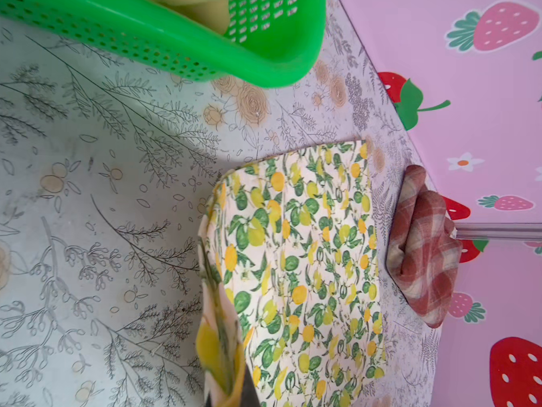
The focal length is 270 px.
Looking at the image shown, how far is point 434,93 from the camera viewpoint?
0.543 metres

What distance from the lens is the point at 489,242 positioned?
0.801m

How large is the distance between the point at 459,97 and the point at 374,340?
420 millimetres

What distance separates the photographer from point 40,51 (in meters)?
0.164

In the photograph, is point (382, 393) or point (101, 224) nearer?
point (101, 224)

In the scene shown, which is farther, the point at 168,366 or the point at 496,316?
the point at 496,316

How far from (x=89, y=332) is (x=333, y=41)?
438 millimetres

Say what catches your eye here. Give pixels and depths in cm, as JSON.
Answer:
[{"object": "lemon skirt", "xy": [309, 261], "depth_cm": 33.8}]

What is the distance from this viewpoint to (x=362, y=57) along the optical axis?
0.466 metres

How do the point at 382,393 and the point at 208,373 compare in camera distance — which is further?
the point at 382,393

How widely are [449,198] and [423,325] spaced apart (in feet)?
1.042

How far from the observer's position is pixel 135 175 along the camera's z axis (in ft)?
0.667

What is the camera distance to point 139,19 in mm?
119

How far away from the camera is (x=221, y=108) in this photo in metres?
0.267

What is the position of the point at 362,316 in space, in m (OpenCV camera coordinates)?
(0.137, 0.165, 0.429)

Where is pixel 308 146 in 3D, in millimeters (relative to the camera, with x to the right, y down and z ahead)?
(45, -67, 362)

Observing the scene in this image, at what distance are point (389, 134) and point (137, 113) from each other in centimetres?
45.1

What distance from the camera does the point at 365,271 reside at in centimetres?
44.1
